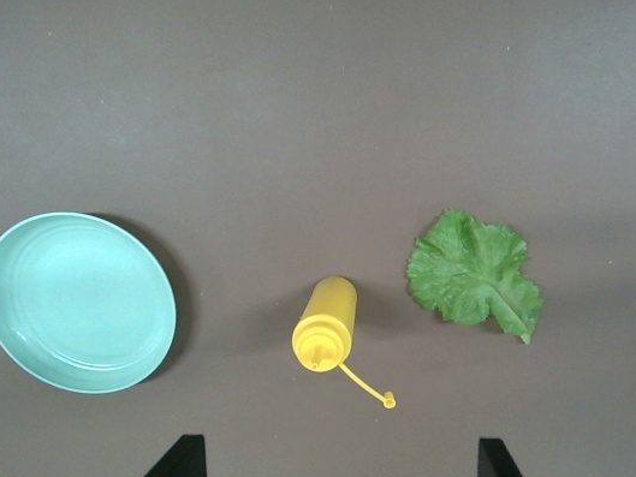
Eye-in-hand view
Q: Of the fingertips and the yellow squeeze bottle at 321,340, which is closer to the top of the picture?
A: The yellow squeeze bottle at 321,340
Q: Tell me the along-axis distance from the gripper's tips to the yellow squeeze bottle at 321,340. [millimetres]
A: 192 millimetres
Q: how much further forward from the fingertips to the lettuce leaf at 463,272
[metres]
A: 0.331 metres
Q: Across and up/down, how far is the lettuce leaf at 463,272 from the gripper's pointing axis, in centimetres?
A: Right 10.5 centimetres, up 2.9 centimetres
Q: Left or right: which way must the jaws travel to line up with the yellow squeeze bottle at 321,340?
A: Left
